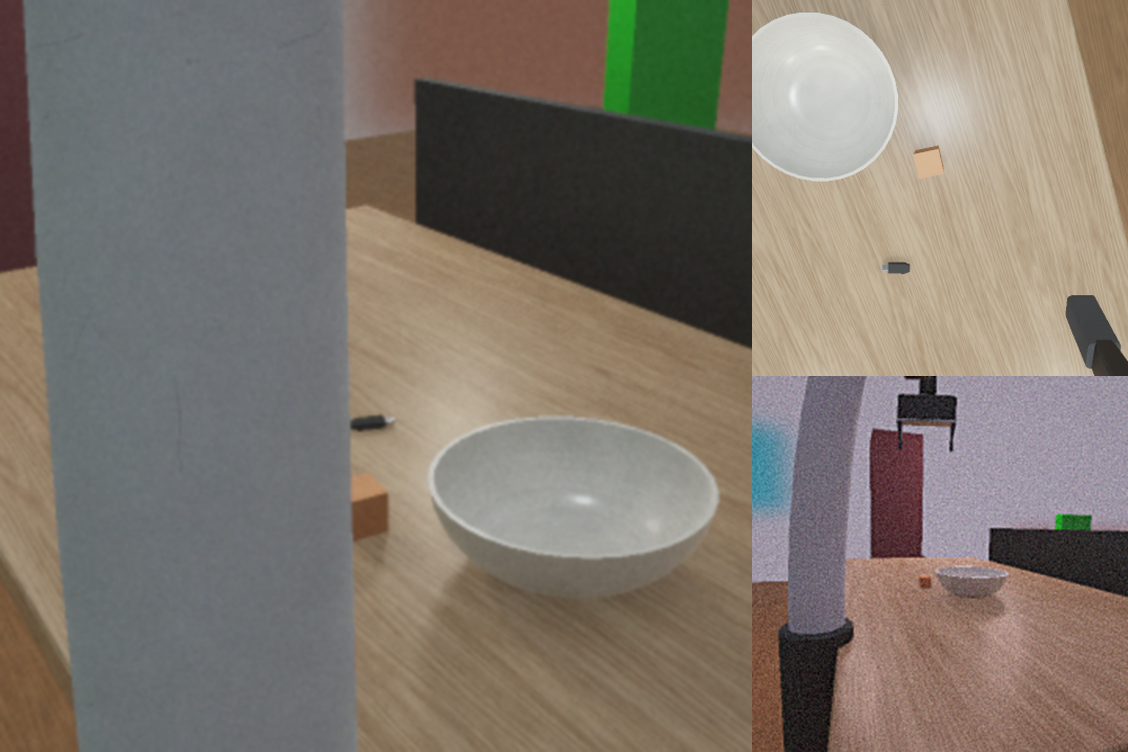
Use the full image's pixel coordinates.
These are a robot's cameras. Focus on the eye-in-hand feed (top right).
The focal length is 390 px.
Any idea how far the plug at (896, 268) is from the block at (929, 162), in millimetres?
141
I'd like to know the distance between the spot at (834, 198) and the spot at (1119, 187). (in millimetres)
1065
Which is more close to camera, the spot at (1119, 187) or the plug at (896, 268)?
plug at (896, 268)
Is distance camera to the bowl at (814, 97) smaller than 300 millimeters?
No.
